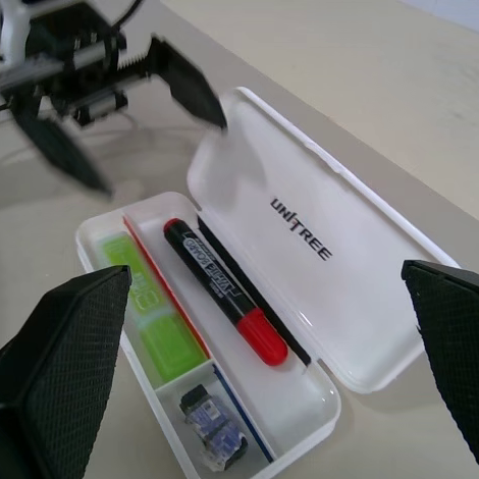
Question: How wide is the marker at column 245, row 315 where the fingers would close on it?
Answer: 16 millimetres.

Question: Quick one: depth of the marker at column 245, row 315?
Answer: 238 millimetres.

